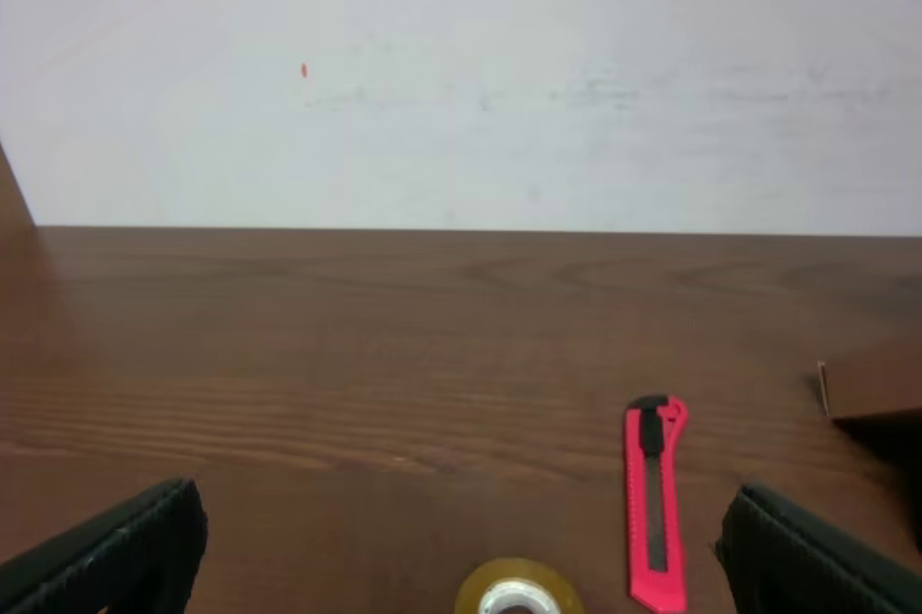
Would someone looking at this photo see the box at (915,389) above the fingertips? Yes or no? yes
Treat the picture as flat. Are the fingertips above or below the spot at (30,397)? below
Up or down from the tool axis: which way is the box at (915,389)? down
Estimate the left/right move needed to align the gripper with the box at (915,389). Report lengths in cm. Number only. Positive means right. +22.8
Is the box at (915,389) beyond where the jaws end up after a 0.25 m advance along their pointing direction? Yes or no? no
